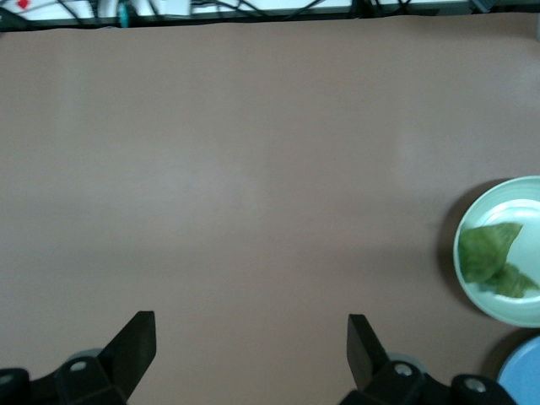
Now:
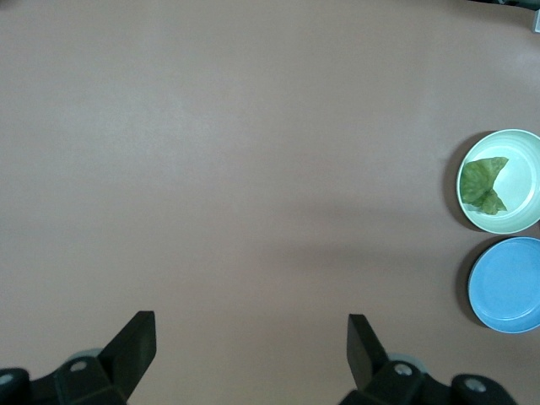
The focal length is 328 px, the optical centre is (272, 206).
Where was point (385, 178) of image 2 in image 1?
[352, 256]
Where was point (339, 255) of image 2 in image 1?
[302, 359]
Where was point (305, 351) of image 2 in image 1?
out of view
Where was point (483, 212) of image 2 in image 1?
[500, 294]
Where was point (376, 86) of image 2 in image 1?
[326, 139]
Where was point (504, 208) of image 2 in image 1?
[534, 287]
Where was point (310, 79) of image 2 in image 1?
[240, 141]
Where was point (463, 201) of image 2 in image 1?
[467, 279]
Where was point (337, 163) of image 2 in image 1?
[286, 241]
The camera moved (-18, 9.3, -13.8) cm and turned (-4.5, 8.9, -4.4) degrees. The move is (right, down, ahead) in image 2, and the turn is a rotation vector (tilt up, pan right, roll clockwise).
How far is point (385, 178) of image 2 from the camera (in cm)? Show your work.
Match in image 1: (352, 256)
Lens distortion: small
Corrected for the turn = (352, 256) rotated by (4.5, -8.9, 4.4) degrees = (296, 233)
Disparity in x = 296 - 385 = -89 px
Pixels from centre = 296 - 272 = 24 px
Depth = (focal length * move right - pixels from centre * move ahead) / disparity = (328 * (-18) - 24 * (-13.8)) / (-89) = (-5904 - (-331.2)) / (-89) = -5572.8 / (-89) = 62.6 cm
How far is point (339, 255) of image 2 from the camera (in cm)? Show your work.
Match in image 1: (302, 359)
Lens distortion: small
Corrected for the turn = (302, 359) rotated by (4.5, -8.9, 4.4) degrees = (240, 329)
Disparity in x = 240 - 339 = -99 px
Pixels from centre = 240 - 272 = -32 px
Depth = (focal length * move right - pixels from centre * move ahead) / disparity = (328 * (-18) - (-32) * (-13.8)) / (-99) = (-5904 - 441.6) / (-99) = -6345.6 / (-99) = 64.1 cm
